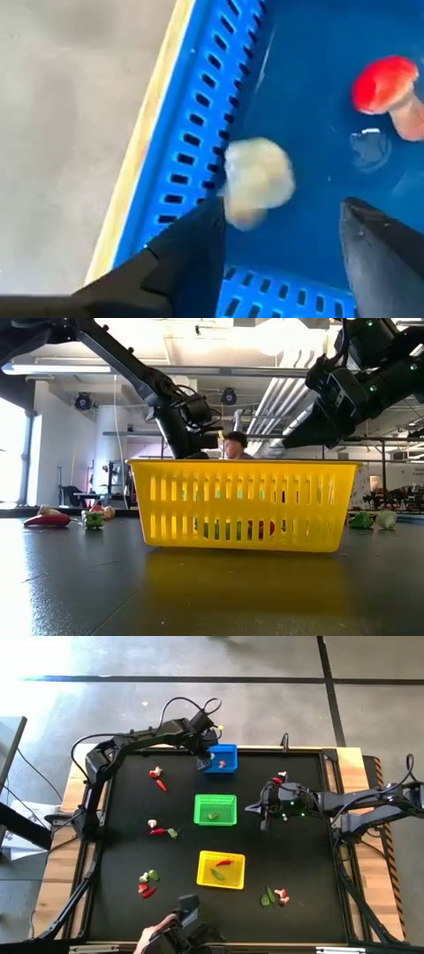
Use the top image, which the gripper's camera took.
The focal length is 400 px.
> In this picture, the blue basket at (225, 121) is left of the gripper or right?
left
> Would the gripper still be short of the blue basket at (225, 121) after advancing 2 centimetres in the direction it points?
yes
